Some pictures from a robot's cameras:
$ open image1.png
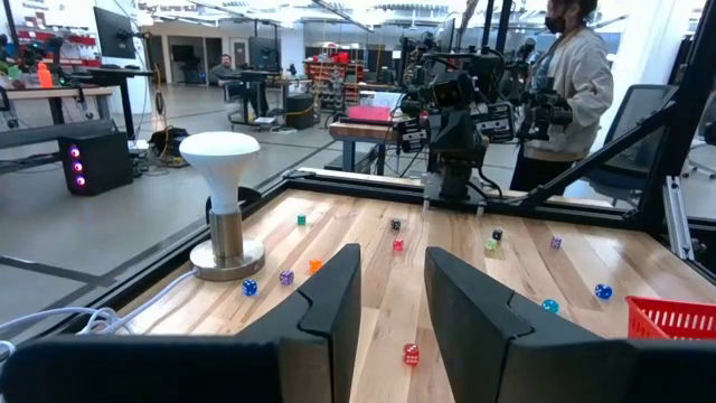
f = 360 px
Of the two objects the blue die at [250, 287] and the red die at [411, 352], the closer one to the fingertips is the red die.
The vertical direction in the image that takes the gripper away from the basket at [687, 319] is up.
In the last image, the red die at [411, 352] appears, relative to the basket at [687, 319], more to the left.
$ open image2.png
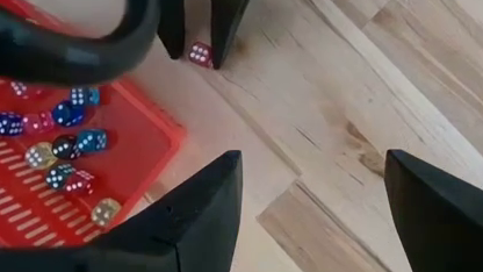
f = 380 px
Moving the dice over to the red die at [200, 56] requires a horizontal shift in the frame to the right.
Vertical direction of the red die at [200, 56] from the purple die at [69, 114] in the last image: up
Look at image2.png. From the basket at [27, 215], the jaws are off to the right as seen in the photo.
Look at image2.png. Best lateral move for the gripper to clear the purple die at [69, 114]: right.
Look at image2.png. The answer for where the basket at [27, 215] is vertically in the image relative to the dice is down.
